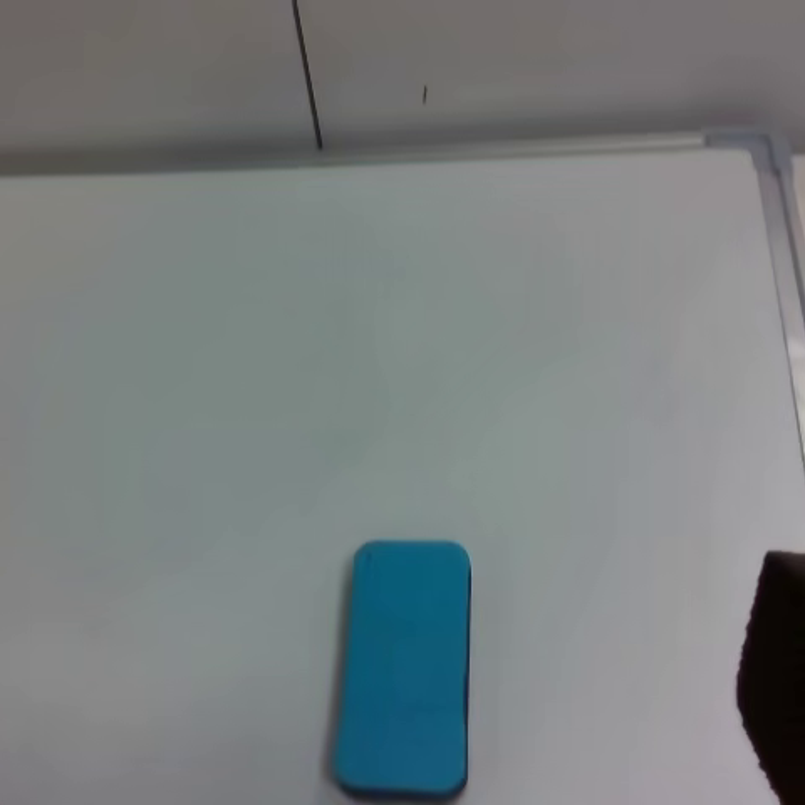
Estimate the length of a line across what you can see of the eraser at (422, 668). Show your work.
True size ≈ 5.4 cm
Opposite edges: (339, 667), (469, 670)
Apparent size = √((469 - 339)² + (670 - 667)²) = 130 px
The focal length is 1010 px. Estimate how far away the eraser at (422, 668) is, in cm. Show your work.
Distance from the camera = focal length × true size / apparent size = 1010 × 5.4 / 130 = 42.0 cm
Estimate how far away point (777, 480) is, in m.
0.471
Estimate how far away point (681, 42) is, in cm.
58.1
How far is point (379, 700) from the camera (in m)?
0.420
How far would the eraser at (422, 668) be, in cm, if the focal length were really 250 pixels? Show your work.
Distance from the camera = focal length × true size / apparent size = 250 × 5.4 / 130 = 10.4 cm
